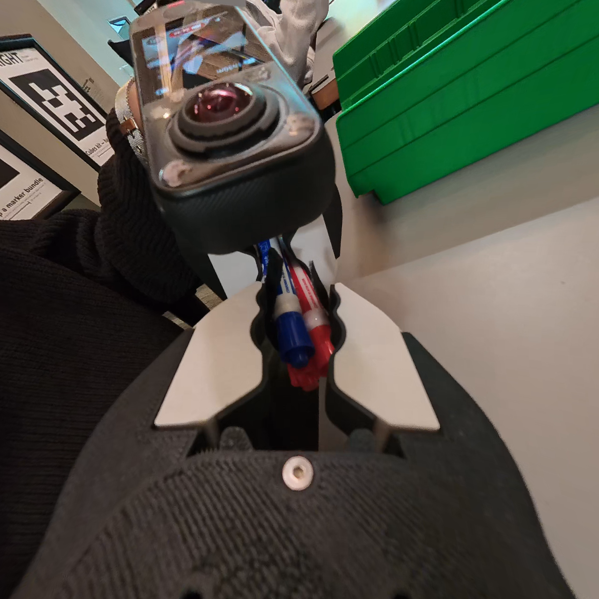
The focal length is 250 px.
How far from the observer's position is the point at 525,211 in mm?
178

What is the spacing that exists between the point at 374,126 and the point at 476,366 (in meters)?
0.190

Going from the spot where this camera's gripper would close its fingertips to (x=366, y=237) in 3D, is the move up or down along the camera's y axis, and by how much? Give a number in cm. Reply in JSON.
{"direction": "up", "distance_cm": 5.7}

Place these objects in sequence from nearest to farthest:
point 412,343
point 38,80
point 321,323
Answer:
point 412,343, point 321,323, point 38,80

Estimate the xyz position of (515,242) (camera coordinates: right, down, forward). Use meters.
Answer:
(0.147, -0.039, 0.171)

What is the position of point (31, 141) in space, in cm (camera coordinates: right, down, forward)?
(-244.7, -144.1, 229.6)

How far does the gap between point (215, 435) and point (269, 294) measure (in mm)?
90

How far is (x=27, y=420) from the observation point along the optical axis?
20.9 centimetres

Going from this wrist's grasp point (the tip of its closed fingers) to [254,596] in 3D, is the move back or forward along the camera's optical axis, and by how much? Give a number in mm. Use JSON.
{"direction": "back", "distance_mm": 109}

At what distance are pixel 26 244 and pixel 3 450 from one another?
0.673 feet

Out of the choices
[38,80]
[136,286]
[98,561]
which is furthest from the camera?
[38,80]

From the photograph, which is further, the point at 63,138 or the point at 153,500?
the point at 63,138

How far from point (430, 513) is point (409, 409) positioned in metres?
0.024

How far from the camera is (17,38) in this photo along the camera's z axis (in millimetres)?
629

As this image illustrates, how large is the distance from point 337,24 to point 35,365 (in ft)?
3.487

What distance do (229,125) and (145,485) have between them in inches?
2.91

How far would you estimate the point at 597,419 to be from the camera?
111mm

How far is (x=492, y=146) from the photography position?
21.3 centimetres

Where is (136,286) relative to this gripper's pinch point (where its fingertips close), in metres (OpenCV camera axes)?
(-0.202, -0.009, 0.166)

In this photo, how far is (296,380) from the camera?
0.438 ft

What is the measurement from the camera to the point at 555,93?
0.181 meters

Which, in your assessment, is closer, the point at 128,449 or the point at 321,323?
the point at 128,449

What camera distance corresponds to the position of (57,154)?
95.84 inches

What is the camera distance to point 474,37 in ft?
0.511

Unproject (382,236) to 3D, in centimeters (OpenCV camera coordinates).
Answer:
(8.1, -6.2, 24.5)

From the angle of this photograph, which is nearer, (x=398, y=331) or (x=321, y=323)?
(x=398, y=331)

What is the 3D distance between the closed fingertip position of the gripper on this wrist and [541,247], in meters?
0.157
